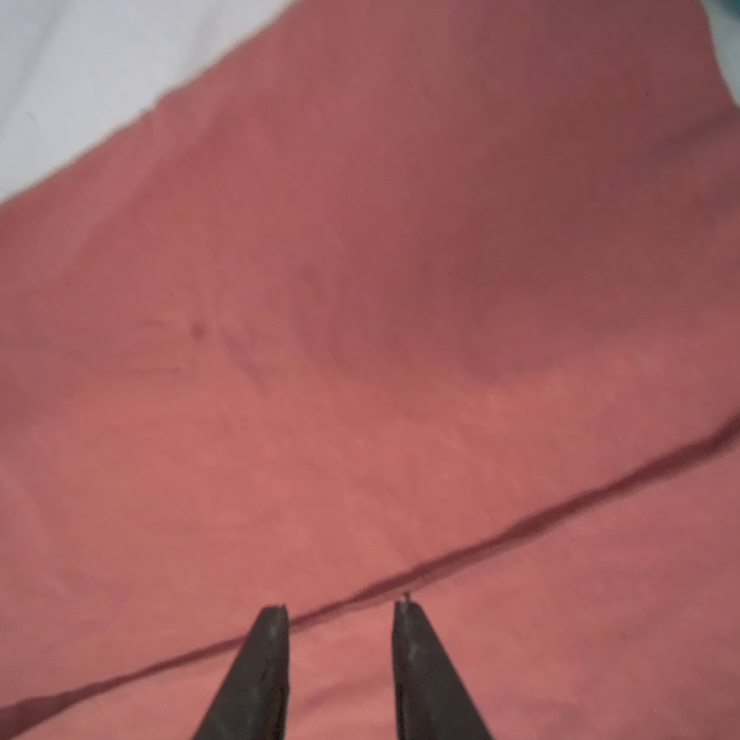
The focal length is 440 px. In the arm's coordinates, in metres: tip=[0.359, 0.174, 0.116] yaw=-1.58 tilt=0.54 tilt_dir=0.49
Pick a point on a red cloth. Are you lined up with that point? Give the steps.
Red cloth: at (411, 322)
Spot straight below the gripper: (403, 508)
Offset right in the image ≈ 0.003 m
Offset up in the image ≈ 0.075 m
Image right, in the arm's axes = (cos(yaw), sin(yaw)) = (cos(-1.58), sin(-1.58)) = (-0.009, -1.000)
Image up, in the arm's axes = (-sin(yaw), cos(yaw)) = (1.000, -0.009)
Move = offset right * image right + offset up * image up = 0.003 * (-0.009, -1.000) + 0.075 * (1.000, -0.009) = (0.075, -0.004) m
Target = tip + move = (0.359, 0.174) + (0.075, -0.004) = (0.434, 0.170) m
Distance to move = sqrt(0.075^2 + (-0.004)^2) = 0.075 m
Lined up (within 0.02 m)? 0.075 >= 0.02, so no
